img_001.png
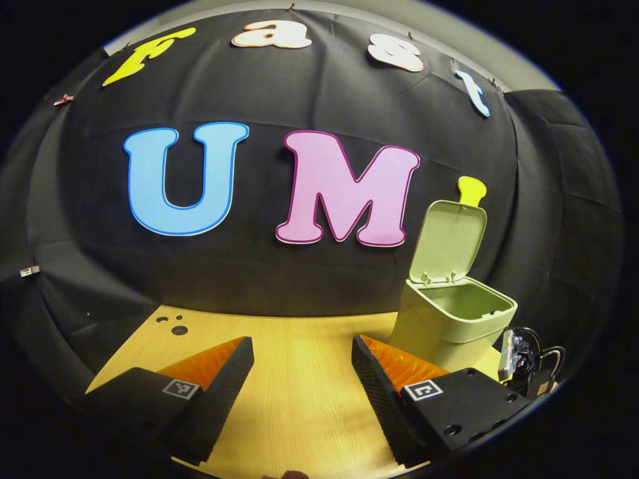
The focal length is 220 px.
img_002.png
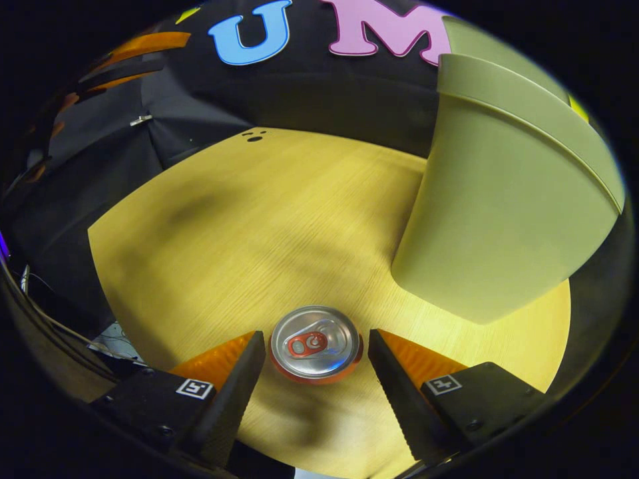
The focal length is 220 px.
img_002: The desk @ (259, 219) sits 33.3 cm from the camera.
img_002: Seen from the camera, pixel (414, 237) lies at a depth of 19.7 cm.
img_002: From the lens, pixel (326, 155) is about 49.6 cm away.
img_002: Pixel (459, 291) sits 19.0 cm from the camera.
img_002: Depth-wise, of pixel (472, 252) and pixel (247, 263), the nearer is pixel (472, 252).
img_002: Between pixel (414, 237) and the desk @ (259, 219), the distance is 23.6 cm.
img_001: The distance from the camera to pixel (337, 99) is 43.1 cm.
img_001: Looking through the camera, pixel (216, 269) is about 52.3 cm away.
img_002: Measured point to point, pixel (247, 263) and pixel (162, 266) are 14.8 cm apart.
